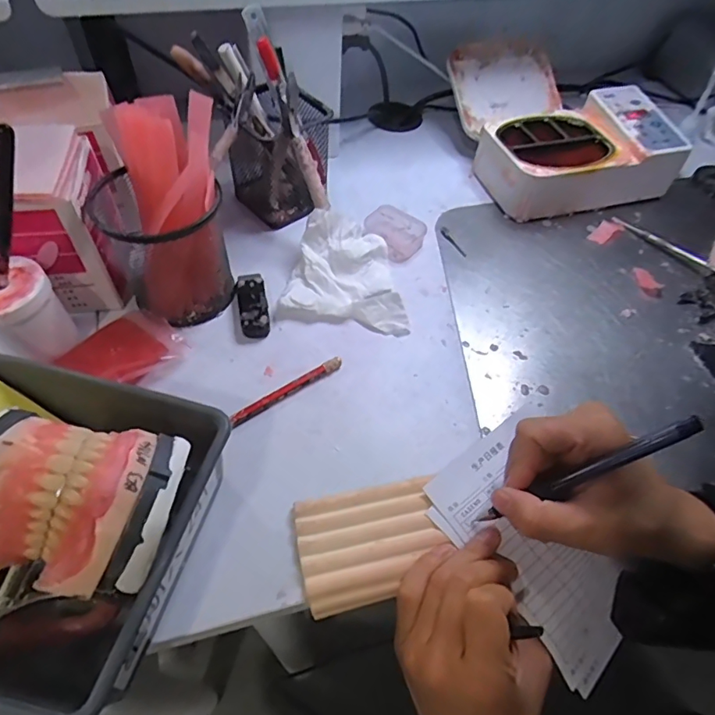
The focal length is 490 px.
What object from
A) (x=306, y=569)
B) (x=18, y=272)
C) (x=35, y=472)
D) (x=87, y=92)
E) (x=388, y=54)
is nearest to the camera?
(x=35, y=472)

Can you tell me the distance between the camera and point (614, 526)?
26.8 centimetres

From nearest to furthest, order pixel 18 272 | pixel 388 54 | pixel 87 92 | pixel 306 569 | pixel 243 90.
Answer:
pixel 306 569 < pixel 18 272 < pixel 243 90 < pixel 87 92 < pixel 388 54

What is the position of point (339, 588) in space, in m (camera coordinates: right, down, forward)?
(-0.011, 0.137, 0.291)

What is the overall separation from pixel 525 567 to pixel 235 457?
0.659 ft

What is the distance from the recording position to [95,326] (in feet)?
1.323

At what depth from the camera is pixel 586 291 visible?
17.83 inches

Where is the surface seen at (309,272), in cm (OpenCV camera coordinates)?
(-4.2, -7.5, 43.3)

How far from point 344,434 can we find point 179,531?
138 mm

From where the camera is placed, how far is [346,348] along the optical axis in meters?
0.398

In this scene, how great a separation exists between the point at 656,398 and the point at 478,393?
14.2cm

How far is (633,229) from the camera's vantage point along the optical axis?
511 millimetres

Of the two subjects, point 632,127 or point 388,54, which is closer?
point 632,127

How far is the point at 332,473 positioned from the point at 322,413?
46mm

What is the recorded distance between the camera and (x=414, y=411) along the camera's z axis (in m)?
0.371

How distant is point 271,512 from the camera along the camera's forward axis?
0.322 metres

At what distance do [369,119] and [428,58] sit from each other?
0.106m

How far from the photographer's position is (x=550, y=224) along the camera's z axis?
1.687 ft

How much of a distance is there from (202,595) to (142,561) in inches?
3.58

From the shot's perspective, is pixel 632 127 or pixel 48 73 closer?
pixel 48 73

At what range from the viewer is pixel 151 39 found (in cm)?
47.4

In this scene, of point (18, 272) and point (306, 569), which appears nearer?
point (306, 569)

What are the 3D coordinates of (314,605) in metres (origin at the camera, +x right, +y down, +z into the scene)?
(-0.025, 0.144, 0.287)
